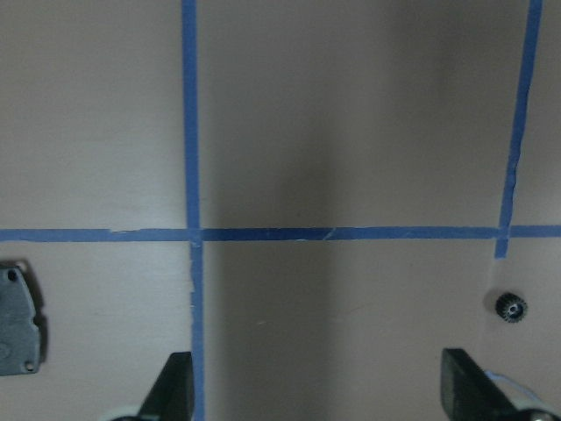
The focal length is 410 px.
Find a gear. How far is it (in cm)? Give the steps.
Position in the image: (511, 307)
Opposite edges: (498, 299), (523, 316)
Size in the image = sqrt((523 - 498)^2 + (316 - 299)^2) = 30 px
Actual size ≈ 2.6 cm
Distance from the camera = focal length * actual size / size in the image = 410 * 2.6 / 30 = 35.5 cm
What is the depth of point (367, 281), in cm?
32.6
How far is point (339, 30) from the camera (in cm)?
28.4
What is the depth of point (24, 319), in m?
0.309
